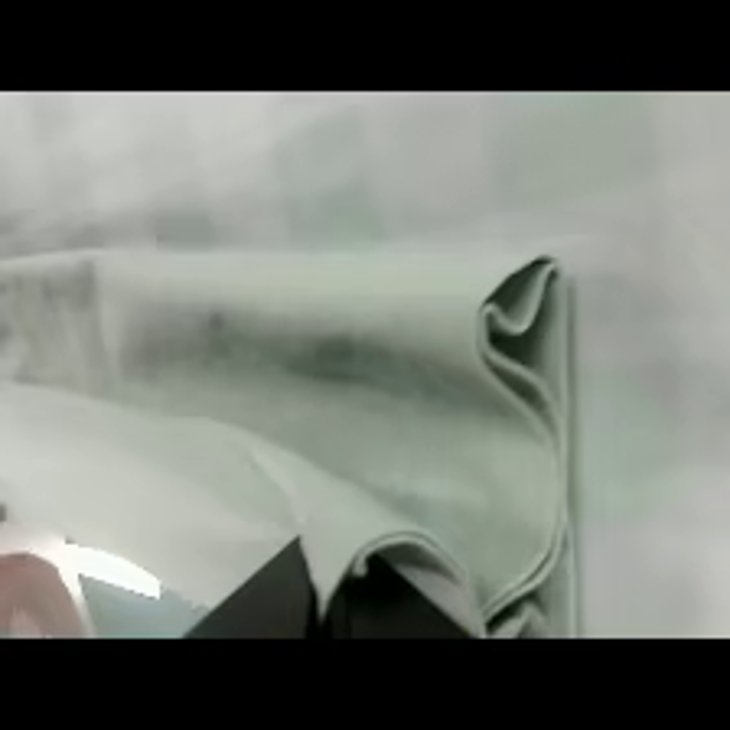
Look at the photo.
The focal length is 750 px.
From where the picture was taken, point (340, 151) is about 24.2 cm away.
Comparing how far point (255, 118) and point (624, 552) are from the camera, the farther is point (255, 118).
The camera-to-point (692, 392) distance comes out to 18.5 cm.
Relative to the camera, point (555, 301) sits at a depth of 20.0 cm.
